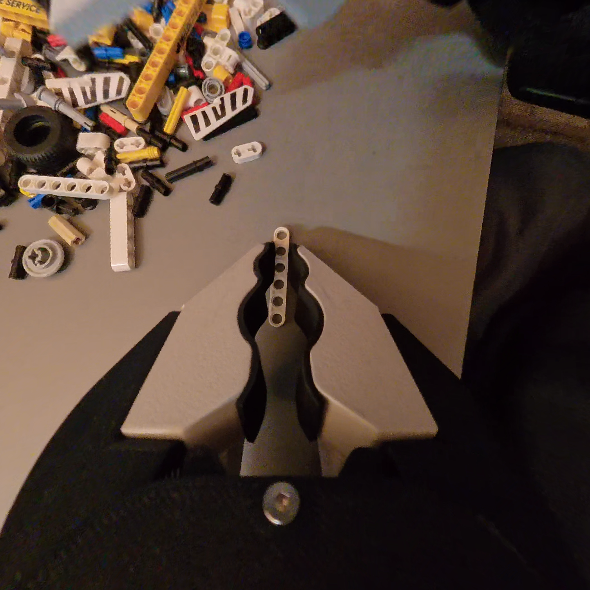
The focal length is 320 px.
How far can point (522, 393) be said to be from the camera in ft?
0.536

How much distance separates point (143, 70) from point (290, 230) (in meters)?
0.104

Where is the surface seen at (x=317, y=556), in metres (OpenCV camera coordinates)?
(0.003, 0.037, 0.046)

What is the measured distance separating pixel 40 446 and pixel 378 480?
0.499ft

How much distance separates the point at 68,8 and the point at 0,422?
0.160 meters

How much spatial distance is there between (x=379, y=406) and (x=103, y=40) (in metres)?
0.207

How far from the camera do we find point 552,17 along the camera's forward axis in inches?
5.51

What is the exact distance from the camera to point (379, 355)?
83 millimetres

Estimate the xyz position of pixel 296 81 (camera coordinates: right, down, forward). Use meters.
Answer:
(0.001, -0.115, 0.167)

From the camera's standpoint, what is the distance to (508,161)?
25.2cm

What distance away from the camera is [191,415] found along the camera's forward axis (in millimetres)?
67

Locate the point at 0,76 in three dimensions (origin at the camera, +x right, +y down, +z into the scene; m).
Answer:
(-0.146, -0.109, 0.151)

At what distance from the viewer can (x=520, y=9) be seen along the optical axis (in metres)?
0.138

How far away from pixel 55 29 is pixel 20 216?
12.2cm

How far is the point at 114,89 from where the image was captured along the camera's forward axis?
153 millimetres

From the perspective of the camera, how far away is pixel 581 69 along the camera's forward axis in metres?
0.204

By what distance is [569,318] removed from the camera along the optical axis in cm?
16.7

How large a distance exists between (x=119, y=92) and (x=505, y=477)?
0.209 meters
